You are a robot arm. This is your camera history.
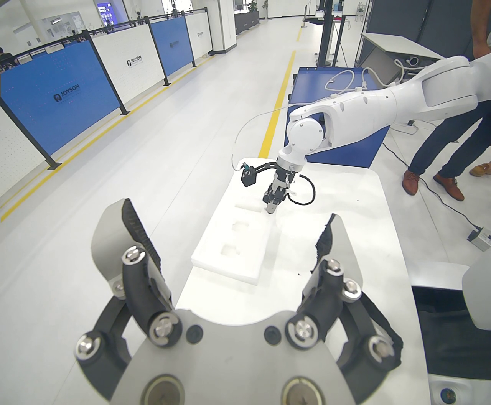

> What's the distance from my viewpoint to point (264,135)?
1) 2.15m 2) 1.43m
1
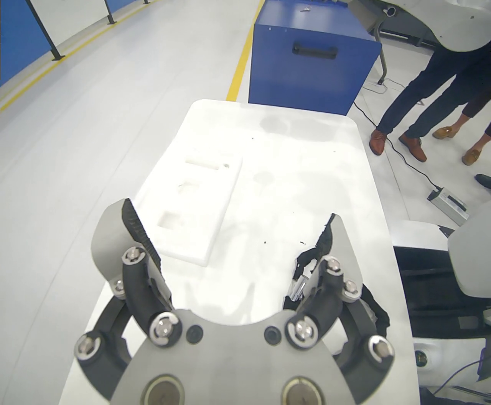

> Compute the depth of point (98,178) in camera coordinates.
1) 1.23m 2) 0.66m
1
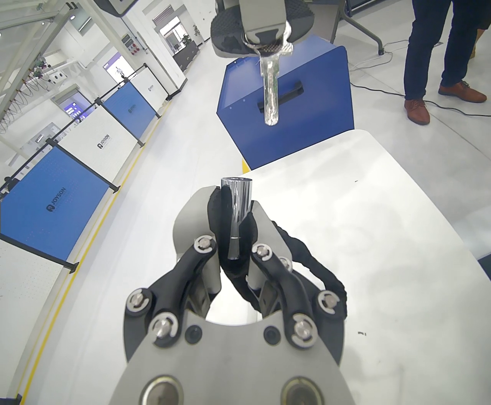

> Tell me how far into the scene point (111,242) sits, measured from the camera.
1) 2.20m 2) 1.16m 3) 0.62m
1
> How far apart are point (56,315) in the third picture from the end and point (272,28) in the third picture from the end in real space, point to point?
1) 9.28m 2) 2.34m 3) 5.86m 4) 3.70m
1
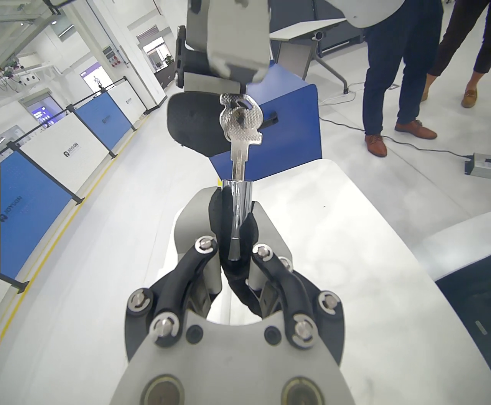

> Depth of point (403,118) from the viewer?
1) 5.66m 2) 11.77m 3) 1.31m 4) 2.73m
3
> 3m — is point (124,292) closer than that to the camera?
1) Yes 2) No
1
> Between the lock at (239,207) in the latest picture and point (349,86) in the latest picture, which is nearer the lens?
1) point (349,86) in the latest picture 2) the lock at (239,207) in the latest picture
2
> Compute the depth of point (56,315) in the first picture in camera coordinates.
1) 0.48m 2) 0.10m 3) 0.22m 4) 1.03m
4
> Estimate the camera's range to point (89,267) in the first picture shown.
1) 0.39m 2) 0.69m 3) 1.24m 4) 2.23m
3
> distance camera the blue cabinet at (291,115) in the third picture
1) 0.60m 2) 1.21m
1
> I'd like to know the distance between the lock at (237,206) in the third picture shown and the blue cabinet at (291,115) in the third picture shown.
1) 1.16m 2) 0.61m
2
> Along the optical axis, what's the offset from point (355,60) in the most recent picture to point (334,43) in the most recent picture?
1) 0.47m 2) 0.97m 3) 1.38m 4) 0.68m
4
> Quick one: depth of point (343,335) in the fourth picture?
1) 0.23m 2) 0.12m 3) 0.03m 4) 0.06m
4
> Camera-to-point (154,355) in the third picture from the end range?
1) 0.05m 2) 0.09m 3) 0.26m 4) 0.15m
1
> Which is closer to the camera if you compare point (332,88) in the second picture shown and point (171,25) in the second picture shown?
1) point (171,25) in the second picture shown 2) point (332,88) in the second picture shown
2
